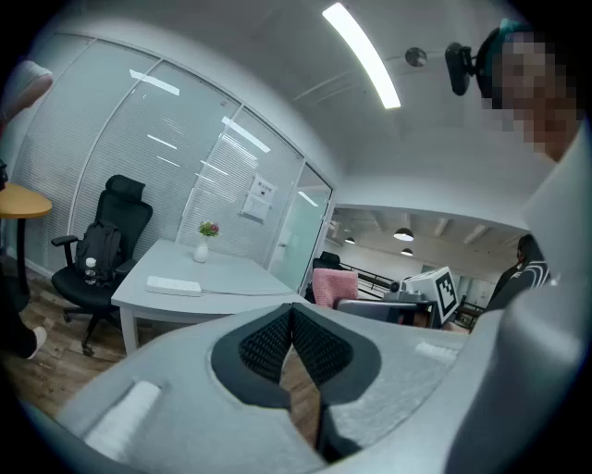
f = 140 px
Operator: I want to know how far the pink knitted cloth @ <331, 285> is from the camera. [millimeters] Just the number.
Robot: 164
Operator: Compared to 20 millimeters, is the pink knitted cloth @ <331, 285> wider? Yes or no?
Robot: Yes
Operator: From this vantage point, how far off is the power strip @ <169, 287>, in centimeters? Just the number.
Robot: 42.3
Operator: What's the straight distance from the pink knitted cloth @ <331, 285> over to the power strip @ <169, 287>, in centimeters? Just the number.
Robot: 61.5
